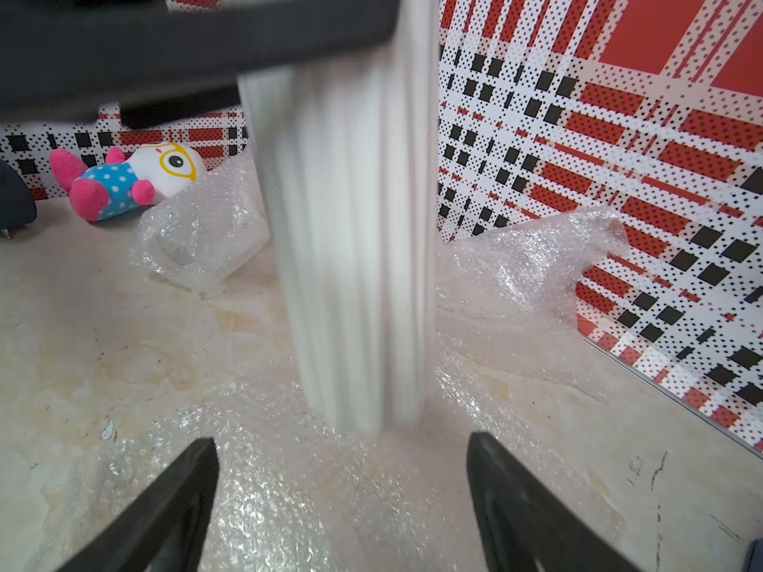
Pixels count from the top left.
wrist-cam TCP alignment to the tall white ribbed vase ... right 7 mm, then up 64 mm
